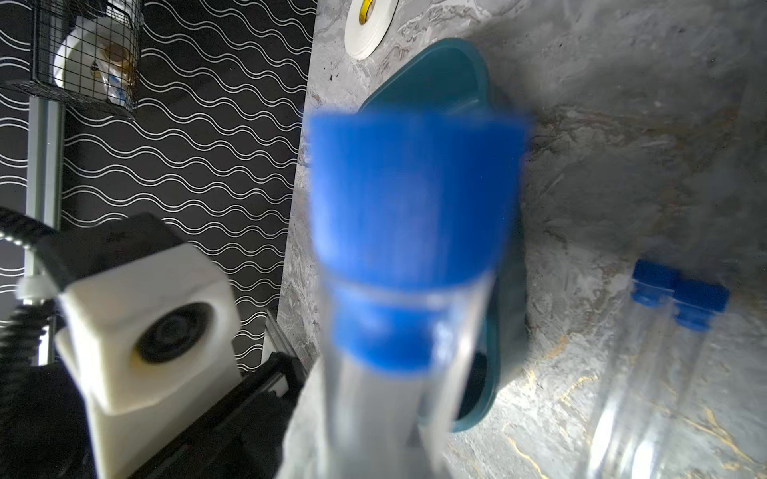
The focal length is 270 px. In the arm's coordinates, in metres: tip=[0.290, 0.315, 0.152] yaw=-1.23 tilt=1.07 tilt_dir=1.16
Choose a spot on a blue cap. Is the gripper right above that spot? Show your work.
Blue cap: at (653, 276)
Spot straight below the gripper: (492, 356)
Error right in the picture ~ 0.057 m
Error up in the picture ~ 0.039 m
Picture right, in the arm's axes = (cos(yaw), sin(yaw)) = (cos(-1.23), sin(-1.23)) = (0.334, -0.942)
Picture up, in the arm's axes = (-sin(yaw), cos(yaw)) = (0.942, 0.334)
Move = error right * picture right + error up * picture up = 0.057 * (0.334, -0.942) + 0.039 * (0.942, 0.334) = (0.056, -0.041) m
New position = tip + move = (0.290, 0.315) + (0.056, -0.041) = (0.346, 0.274) m
Distance to move = sqrt(0.056**2 + (-0.041)**2) = 0.069 m
Lined up (within 0.02 m)? 0.069 >= 0.02, so no
